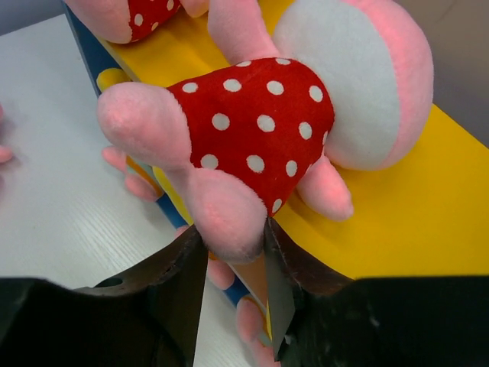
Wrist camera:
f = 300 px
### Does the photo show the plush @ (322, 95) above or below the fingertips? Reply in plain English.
The plush @ (322, 95) appears above the fingertips in the photo.

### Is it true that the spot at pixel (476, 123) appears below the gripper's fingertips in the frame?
No.

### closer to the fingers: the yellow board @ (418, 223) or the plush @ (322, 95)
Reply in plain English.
Pretty sure it's the plush.

